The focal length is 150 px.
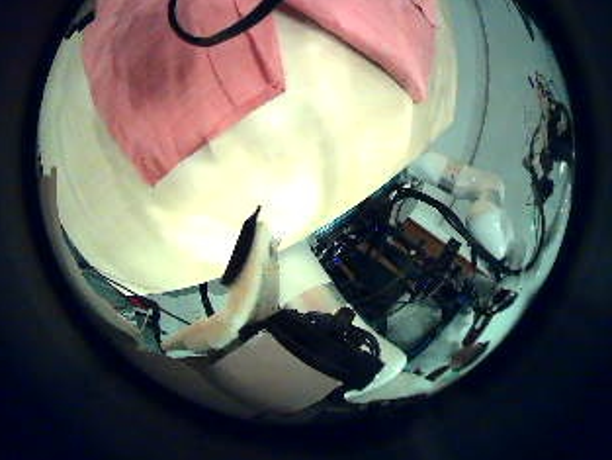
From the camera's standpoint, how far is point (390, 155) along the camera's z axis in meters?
0.23

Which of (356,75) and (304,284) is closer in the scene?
(356,75)

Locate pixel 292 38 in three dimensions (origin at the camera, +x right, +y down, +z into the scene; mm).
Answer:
(-12, -144, 47)

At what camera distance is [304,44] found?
54 millimetres

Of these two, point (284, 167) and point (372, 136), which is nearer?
point (284, 167)

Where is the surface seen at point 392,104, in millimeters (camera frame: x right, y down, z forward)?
(136, -168, 145)

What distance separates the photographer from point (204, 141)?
86 millimetres

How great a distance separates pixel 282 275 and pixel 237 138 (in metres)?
0.21

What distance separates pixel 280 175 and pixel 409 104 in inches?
10.35

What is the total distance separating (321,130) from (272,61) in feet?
0.28

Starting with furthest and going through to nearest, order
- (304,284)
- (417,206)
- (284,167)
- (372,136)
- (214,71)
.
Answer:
(417,206), (304,284), (372,136), (284,167), (214,71)

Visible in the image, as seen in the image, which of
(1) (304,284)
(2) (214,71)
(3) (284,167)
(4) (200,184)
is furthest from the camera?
(1) (304,284)

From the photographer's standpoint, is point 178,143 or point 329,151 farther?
point 329,151

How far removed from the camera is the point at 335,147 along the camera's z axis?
15.5 cm

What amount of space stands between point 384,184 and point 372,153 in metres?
0.21

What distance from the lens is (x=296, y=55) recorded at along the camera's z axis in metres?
0.06

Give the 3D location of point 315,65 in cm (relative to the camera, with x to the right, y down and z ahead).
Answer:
(1.0, -13.9, 7.4)

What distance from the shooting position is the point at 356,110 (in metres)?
0.13

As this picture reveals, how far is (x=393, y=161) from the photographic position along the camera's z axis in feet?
0.81

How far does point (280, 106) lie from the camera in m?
0.09

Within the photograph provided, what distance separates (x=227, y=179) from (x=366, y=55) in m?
0.20

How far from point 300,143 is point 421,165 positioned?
0.40 meters

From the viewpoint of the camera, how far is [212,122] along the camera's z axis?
78 millimetres
